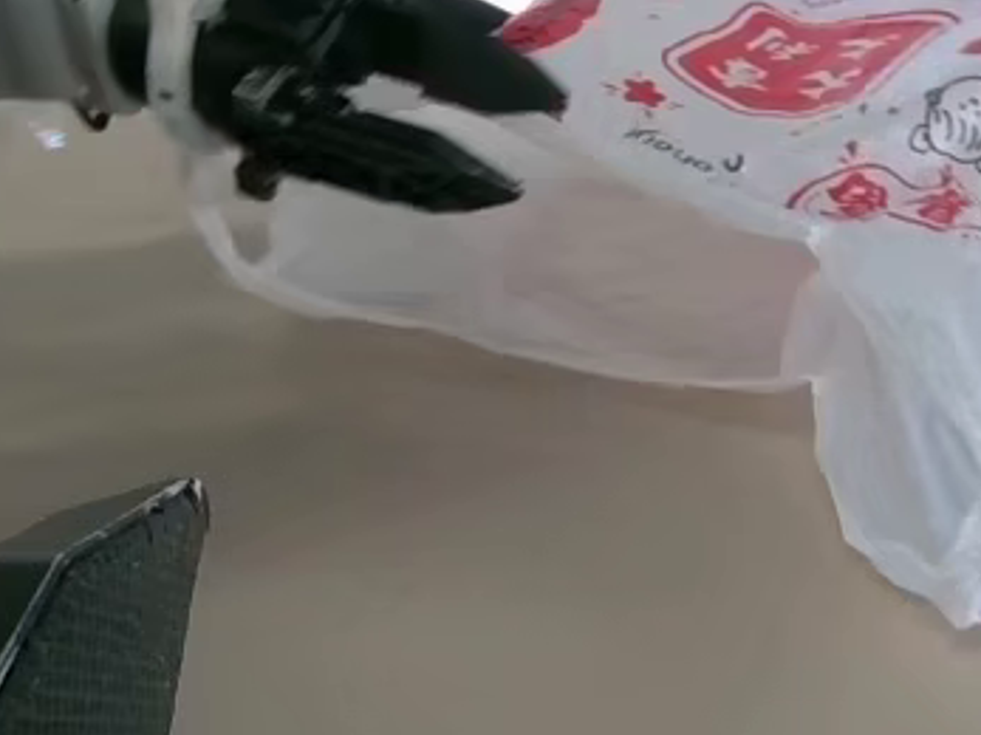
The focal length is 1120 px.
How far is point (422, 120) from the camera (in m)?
0.358
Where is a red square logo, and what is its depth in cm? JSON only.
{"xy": [770, 60], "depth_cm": 44.1}
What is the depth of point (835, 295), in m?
0.346
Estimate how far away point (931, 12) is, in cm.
43.4
